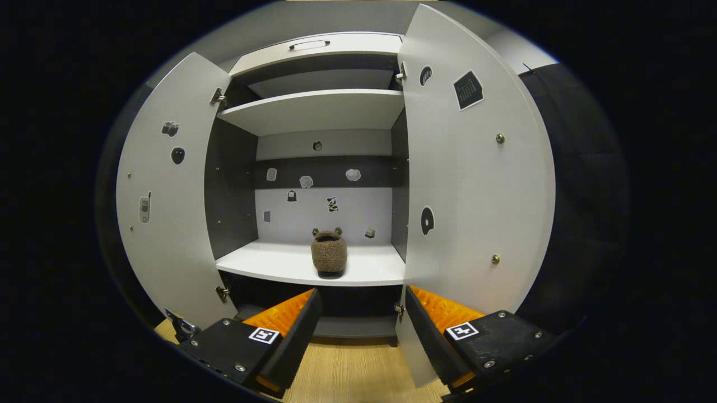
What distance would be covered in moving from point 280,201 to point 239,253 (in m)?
0.255

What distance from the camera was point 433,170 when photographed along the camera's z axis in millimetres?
221

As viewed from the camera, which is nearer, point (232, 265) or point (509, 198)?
point (509, 198)

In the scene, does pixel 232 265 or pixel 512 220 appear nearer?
pixel 512 220

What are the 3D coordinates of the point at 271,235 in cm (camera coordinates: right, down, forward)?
(-32.7, 12.4, 60.1)

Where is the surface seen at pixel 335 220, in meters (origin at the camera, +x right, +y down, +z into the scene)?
(-0.081, 0.055, 0.602)

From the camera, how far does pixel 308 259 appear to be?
45.5cm

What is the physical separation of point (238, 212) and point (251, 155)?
0.244 m

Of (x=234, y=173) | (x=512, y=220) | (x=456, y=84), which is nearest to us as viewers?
(x=512, y=220)

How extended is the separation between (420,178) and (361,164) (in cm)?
34.8

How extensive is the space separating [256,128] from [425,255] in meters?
0.659

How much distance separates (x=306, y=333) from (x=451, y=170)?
8.49 inches

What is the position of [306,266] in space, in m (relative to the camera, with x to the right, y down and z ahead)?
(-0.134, 0.171, 0.413)

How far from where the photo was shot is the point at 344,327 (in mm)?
416

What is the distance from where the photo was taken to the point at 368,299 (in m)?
0.505

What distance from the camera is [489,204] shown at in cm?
11.3

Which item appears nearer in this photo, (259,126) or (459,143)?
(459,143)

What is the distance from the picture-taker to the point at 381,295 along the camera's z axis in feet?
1.668

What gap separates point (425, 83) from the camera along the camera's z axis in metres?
0.198

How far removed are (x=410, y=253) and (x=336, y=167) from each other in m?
0.409

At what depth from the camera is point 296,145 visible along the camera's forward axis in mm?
585

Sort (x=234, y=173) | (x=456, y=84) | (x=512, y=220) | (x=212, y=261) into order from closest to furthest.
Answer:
(x=512, y=220) → (x=456, y=84) → (x=212, y=261) → (x=234, y=173)

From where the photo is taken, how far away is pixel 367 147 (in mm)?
588
